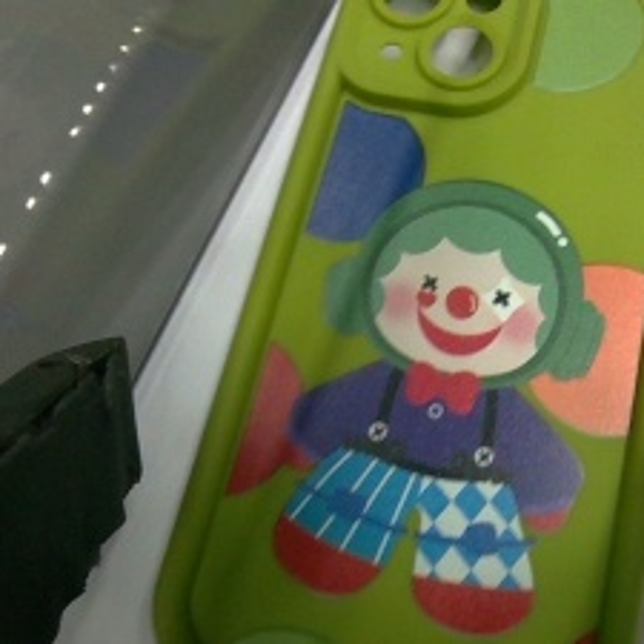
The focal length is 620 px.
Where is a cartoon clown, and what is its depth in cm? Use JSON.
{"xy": [445, 476], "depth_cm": 10.2}
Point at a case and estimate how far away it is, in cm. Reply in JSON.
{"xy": [410, 536], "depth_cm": 10.0}
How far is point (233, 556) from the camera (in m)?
0.102
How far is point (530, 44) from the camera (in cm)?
12.1
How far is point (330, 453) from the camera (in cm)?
10.5
